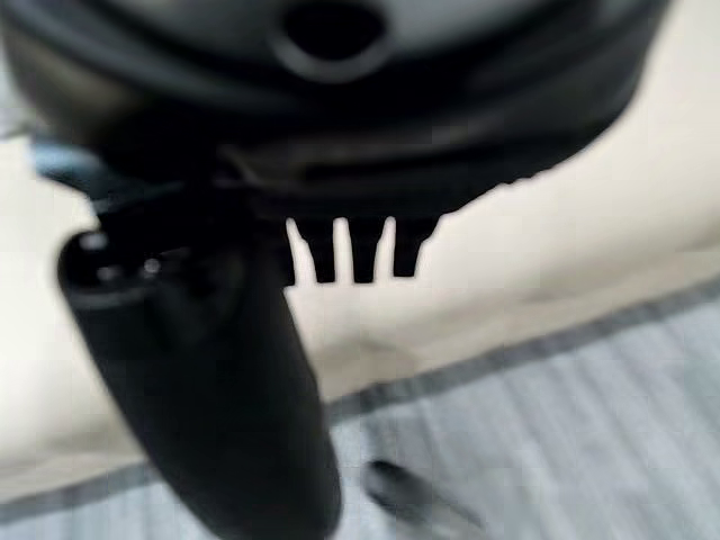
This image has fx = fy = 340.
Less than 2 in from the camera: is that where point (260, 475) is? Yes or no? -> No
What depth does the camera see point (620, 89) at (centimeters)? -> It's 5.2 cm away.
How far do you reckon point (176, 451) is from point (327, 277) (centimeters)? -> Close to 7.3 cm.
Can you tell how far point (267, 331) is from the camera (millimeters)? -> Its depth is about 79 mm.
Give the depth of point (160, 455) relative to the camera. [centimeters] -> Its depth is about 8.3 cm.
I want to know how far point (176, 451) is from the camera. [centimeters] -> It's 8.2 cm away.
